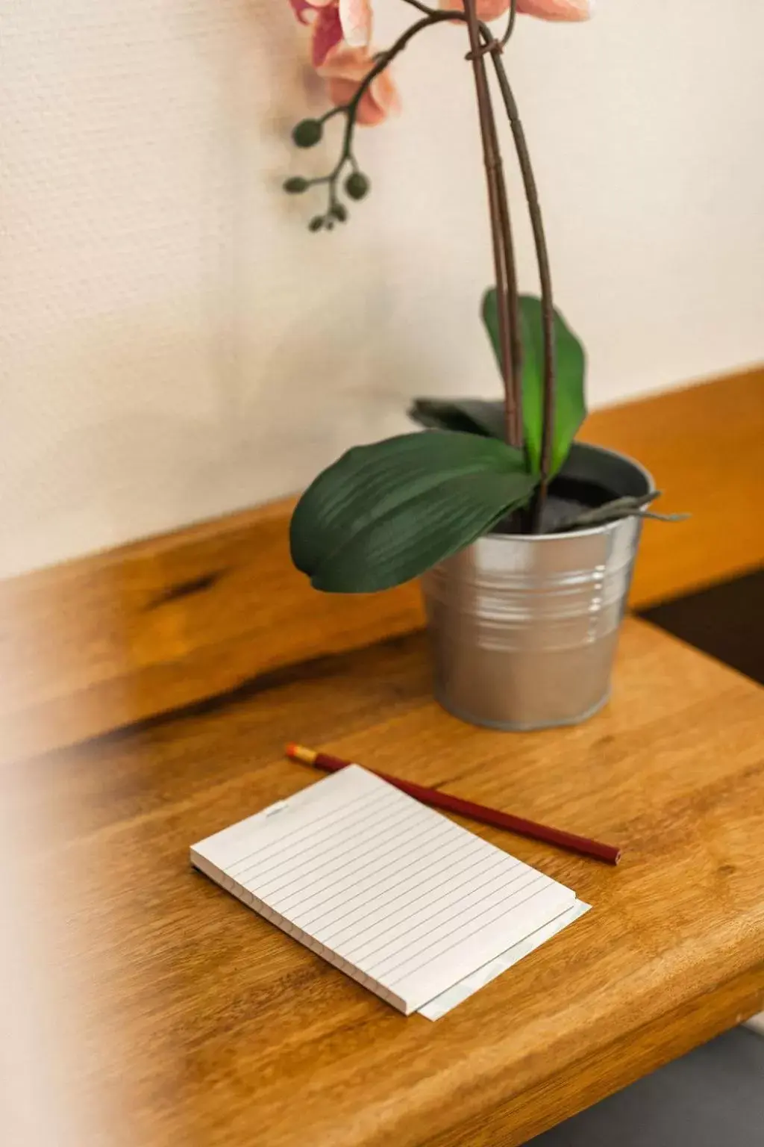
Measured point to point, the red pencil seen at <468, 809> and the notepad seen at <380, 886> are 82 millimeters apart.
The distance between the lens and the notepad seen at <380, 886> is 935 millimeters.
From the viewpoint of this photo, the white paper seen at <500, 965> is 889 millimeters away.
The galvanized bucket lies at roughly 1038 millimeters from the camera.
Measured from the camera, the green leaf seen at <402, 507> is 977 millimeters away.
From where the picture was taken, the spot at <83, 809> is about 1018 millimeters away.
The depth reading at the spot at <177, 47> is 1023 millimeters.
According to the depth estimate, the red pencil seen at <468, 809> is 997 millimeters from the camera.
